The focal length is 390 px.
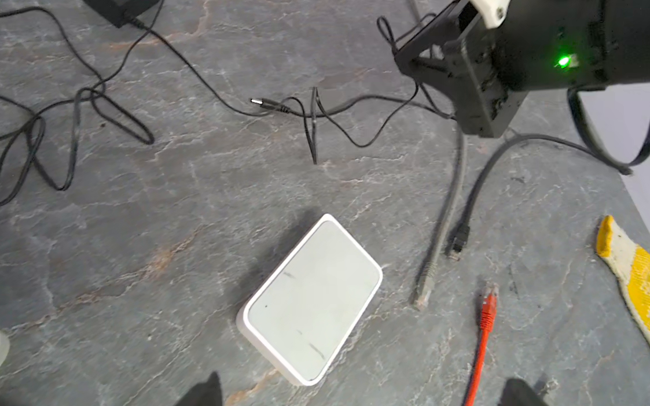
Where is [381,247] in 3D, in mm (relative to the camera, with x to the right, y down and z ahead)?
(53, 38, 358)

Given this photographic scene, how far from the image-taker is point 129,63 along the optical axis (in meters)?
0.320

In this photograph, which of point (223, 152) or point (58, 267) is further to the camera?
point (223, 152)

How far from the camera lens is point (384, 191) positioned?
0.383 metres

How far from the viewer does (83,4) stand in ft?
1.056

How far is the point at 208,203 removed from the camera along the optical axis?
30.7cm

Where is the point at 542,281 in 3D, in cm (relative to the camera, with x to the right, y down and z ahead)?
(24.8, 8.3, 43.2)

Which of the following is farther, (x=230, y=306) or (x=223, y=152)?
(x=223, y=152)

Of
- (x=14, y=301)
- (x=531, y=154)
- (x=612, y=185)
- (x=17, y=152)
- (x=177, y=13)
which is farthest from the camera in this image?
(x=612, y=185)

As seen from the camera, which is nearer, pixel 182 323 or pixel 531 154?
pixel 182 323

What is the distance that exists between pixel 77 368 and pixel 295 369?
12.7cm

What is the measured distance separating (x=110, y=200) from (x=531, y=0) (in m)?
0.287

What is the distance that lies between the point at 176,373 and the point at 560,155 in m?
0.549

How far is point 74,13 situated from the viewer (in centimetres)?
31.6

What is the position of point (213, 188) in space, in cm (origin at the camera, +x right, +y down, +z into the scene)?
(-8.5, -1.1, 31.2)

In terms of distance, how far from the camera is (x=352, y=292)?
306 millimetres

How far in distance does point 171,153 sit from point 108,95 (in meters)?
0.061

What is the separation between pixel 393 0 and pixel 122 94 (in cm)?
36.1

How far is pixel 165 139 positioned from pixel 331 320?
18.1cm

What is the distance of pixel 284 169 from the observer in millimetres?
345

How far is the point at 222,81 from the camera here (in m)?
0.351

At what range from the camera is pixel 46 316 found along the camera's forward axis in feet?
0.801

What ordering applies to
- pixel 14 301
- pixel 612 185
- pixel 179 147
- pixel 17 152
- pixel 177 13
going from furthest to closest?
pixel 612 185
pixel 177 13
pixel 179 147
pixel 17 152
pixel 14 301
